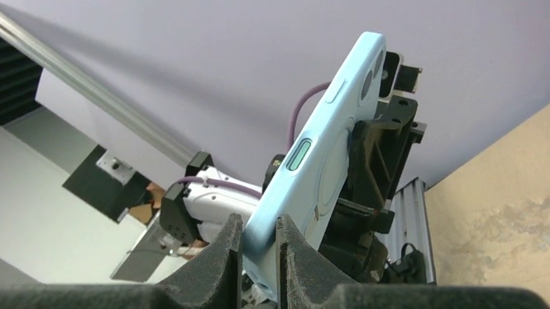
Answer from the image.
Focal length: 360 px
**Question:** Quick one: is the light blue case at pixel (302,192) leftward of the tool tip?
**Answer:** no

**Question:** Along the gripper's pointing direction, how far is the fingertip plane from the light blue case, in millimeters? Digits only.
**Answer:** 13

